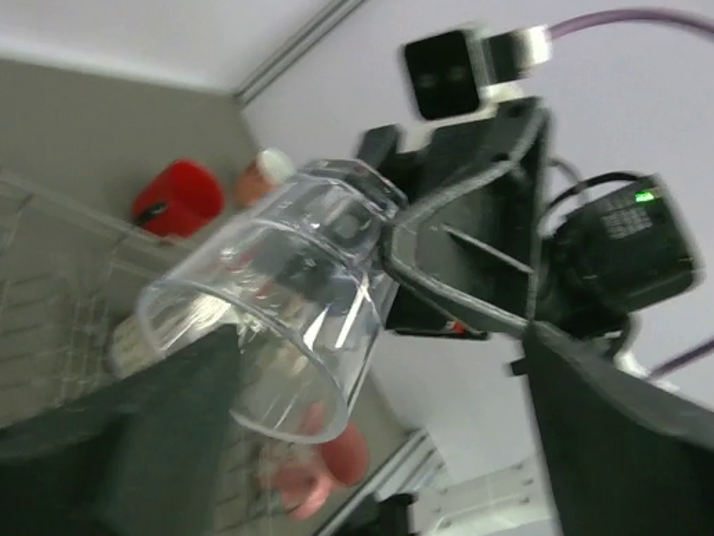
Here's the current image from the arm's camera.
- camera depth of the spot at (273, 132): 106.9 centimeters
- the spot at (382, 248) depth value: 16.0 centimeters
- the spot at (389, 166) or the spot at (8, 342) in front: The spot at (389, 166)
- estimated depth of the spot at (60, 4): 66.8 centimeters
- extra camera distance the spot at (442, 269) compared to the spot at (130, 409): 9.3 centimeters
- distance between the spot at (60, 4) and the spot at (130, 409): 75.0 centimeters
